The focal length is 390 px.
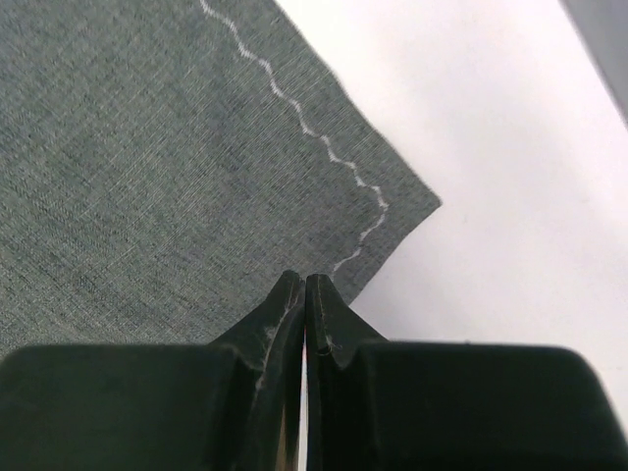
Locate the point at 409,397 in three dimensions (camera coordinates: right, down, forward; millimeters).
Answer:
(8, 13, 31)

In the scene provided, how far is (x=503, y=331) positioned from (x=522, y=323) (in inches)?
0.53

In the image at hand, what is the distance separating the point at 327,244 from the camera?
204 millimetres

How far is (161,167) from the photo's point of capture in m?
0.18

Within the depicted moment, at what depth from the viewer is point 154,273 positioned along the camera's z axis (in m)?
0.19

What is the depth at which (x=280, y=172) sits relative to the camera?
190 mm

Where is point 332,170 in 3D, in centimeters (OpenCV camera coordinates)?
(1.0, -3.1, 19.4)

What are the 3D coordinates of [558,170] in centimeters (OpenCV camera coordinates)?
(14.1, -3.6, 21.8)

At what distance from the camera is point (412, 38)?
18.5 centimetres

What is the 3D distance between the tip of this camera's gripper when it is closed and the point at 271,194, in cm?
5.9

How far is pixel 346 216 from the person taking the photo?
0.20m

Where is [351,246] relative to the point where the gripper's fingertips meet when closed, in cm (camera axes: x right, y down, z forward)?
(2.4, -1.1, 5.7)

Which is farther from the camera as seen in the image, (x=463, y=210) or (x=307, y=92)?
(x=463, y=210)

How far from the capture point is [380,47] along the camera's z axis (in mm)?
183

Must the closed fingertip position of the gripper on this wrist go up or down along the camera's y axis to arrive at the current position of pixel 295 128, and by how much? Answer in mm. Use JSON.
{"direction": "up", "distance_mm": 69}

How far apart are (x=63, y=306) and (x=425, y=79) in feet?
0.69

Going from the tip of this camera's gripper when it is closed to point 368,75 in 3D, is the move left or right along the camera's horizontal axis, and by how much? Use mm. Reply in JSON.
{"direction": "right", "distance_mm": 30}

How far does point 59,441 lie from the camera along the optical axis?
1.14 inches

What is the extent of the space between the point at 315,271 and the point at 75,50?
0.15 m

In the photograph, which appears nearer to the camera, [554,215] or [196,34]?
[196,34]

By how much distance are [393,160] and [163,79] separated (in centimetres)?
11.5

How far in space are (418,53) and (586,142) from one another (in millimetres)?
114

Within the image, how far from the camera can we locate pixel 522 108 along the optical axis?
8.06 inches

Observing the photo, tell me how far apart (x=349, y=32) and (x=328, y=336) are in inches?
5.93

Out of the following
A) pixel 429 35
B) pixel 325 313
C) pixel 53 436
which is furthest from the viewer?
pixel 429 35

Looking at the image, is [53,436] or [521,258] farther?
[521,258]

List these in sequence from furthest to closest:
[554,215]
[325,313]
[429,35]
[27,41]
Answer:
[554,215] > [429,35] > [27,41] > [325,313]
